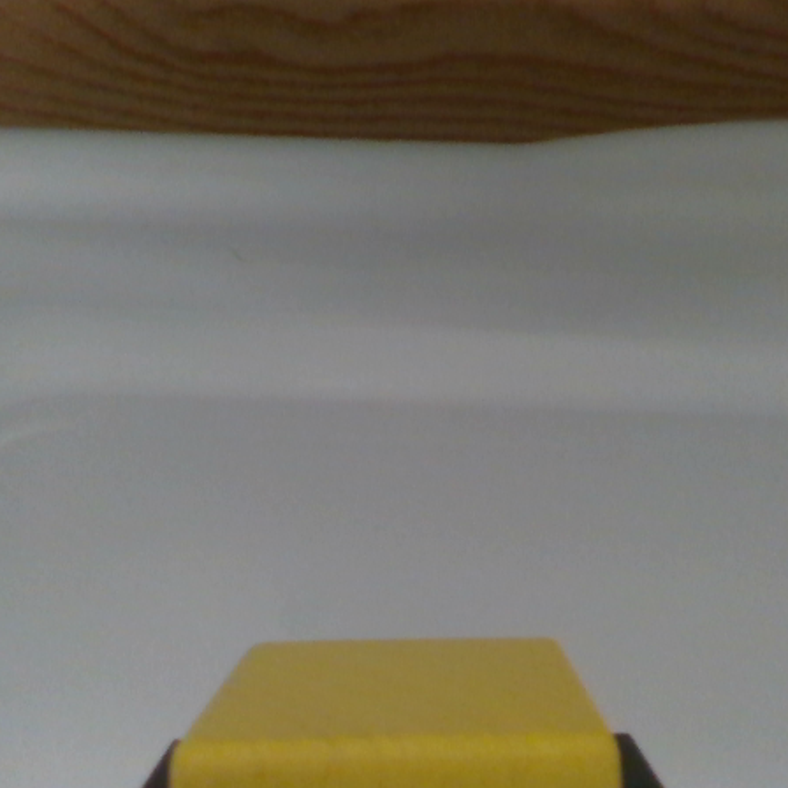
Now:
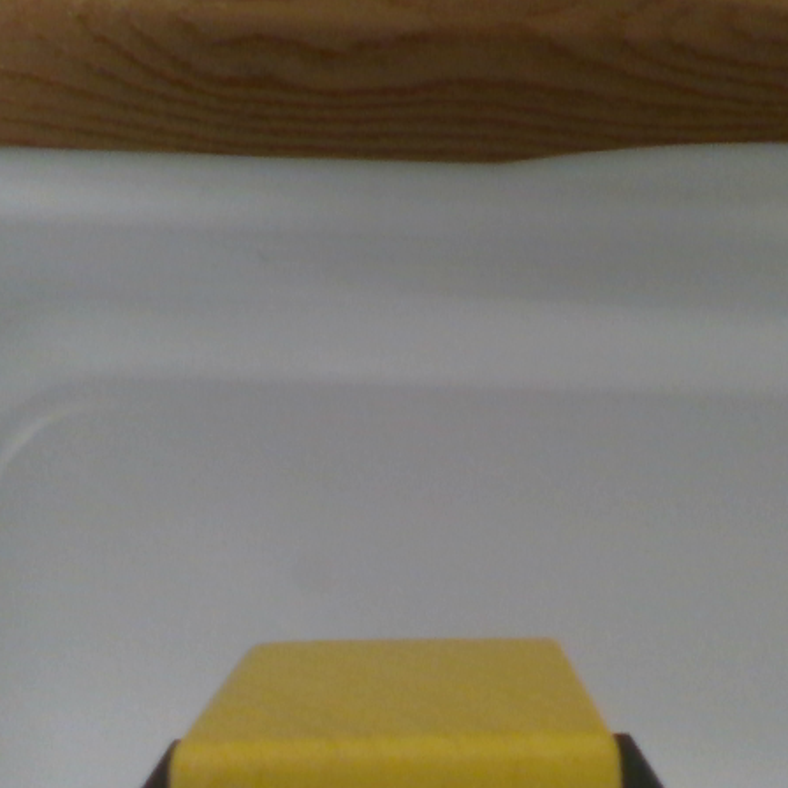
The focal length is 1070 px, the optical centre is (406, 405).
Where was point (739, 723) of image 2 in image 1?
[785, 784]
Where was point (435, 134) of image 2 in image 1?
[440, 117]
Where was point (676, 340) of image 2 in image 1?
[714, 350]
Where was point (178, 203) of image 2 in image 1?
[135, 192]
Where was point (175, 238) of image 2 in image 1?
[133, 235]
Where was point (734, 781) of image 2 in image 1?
out of view
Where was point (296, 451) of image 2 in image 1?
[283, 475]
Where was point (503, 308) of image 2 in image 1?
[519, 314]
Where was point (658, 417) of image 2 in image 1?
[694, 437]
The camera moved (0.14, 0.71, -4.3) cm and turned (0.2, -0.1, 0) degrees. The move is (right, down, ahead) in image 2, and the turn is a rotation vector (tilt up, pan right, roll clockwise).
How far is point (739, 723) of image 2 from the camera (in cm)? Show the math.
In image 1: (785, 784)
Lens distortion: small
With the camera's turn undone = (785, 784) rotated by (-0.2, 0.1, 0) degrees = (788, 788)
Parallax in y = 788 - 723 = 65 px
Pixels from centre = 788 - 405 = 383 px
Depth = (focal length * move down - pixels from centre * move ahead) / parallax = (1070 * 0.71 - 383 * (-4.3)) / 65 = (759.7 - (-1646.9)) / 65 = 2406.6 / 65 = 37.0 cm
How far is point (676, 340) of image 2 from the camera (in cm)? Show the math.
In image 1: (714, 350)
Lens distortion: small
With the camera's turn undone = (714, 350) rotated by (-0.2, 0.1, 0) degrees = (716, 354)
Parallax in x = 716 - 676 = 40 px
Pixels from centre = 716 - 406 = 310 px
Depth = (focal length * move right - pixels from centre * move ahead) / parallax = (1070 * 0.14 - 310 * (-4.3)) / 40 = (149.8 - (-1333)) / 40 = 1482.8 / 40 = 37.1 cm
